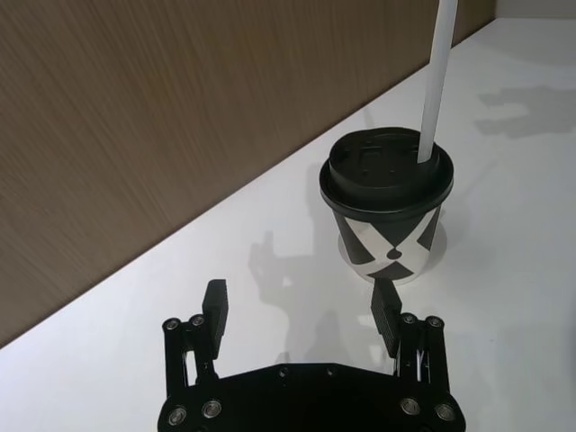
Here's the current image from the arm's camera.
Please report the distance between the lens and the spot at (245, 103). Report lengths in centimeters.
39.3 centimeters
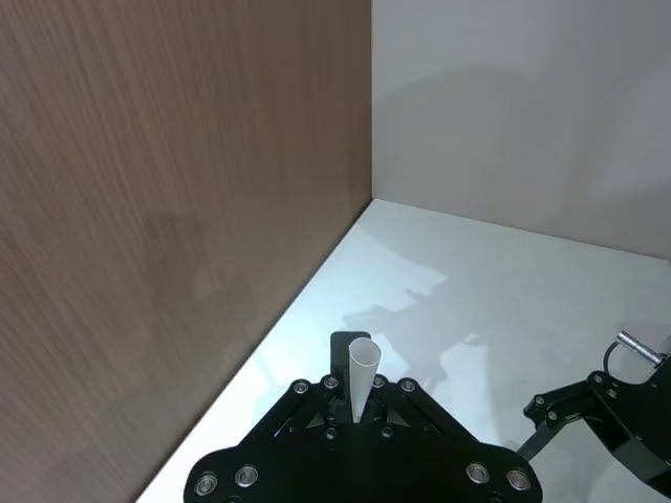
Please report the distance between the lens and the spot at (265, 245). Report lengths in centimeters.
51.9 centimeters
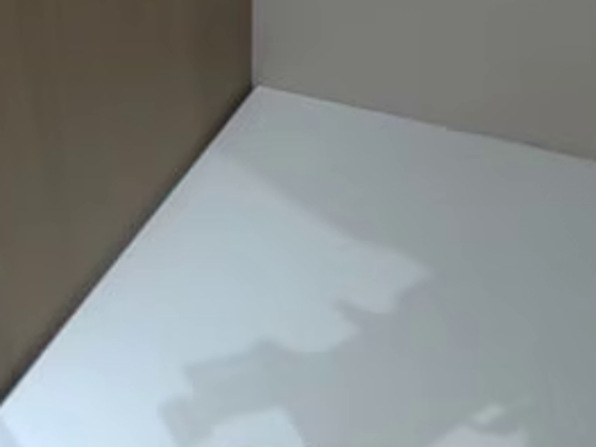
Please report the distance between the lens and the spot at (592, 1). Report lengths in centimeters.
63.9 centimeters
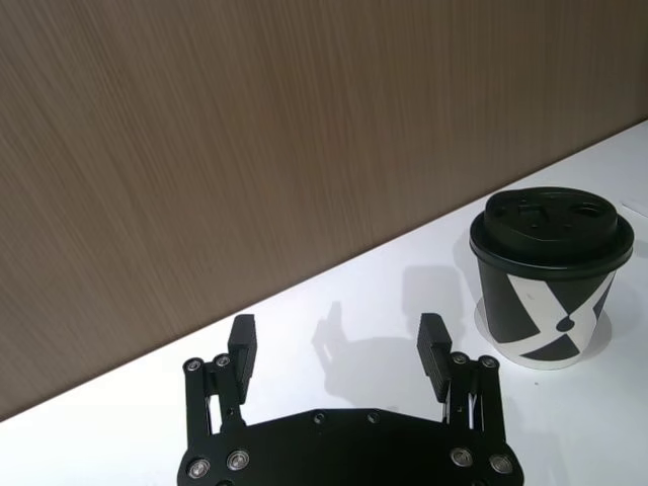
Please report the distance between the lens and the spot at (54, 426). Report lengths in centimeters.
30.8 centimeters
